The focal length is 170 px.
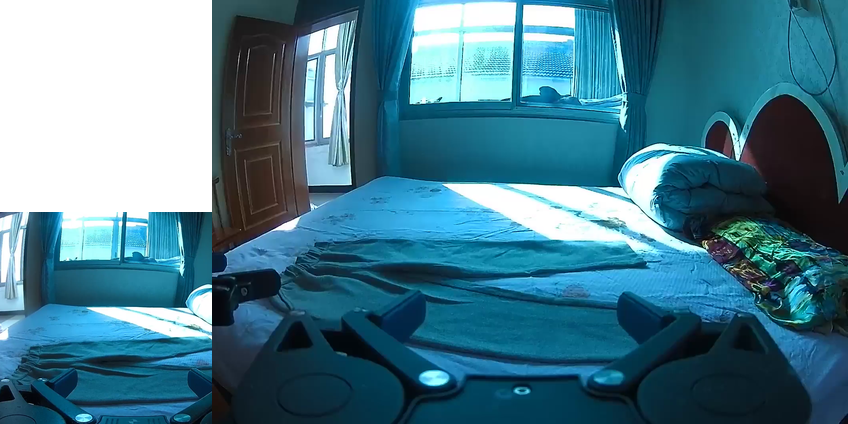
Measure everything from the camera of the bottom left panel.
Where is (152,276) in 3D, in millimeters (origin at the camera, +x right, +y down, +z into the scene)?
(566, -521, 1977)

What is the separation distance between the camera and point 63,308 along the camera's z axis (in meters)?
1.500

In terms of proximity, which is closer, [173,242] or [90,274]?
[90,274]

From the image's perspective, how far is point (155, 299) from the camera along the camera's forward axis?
6.612 ft

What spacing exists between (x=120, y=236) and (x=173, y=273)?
0.836m

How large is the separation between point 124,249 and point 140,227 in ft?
2.058

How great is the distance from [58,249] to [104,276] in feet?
2.295

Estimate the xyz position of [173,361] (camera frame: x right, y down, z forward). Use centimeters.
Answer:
(24.9, 16.2, 57.1)

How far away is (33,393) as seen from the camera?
0.084m

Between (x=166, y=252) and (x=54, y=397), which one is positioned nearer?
(x=54, y=397)

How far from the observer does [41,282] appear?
6.086 ft

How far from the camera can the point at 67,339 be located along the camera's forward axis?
0.799 m

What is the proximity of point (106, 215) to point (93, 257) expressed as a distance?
2.002 ft

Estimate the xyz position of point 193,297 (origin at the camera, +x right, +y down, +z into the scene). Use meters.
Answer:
(0.740, -0.191, 1.294)

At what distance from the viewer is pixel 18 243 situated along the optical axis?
10.752 ft

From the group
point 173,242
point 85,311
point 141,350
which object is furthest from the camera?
point 173,242

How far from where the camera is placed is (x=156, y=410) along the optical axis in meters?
0.344

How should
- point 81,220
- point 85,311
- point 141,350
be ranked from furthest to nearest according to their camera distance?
point 81,220, point 85,311, point 141,350

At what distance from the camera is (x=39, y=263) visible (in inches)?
73.94

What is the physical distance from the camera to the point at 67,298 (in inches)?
78.95

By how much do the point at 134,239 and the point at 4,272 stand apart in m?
3.180

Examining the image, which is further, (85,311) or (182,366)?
(85,311)

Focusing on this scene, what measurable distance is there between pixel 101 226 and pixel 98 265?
0.595 meters
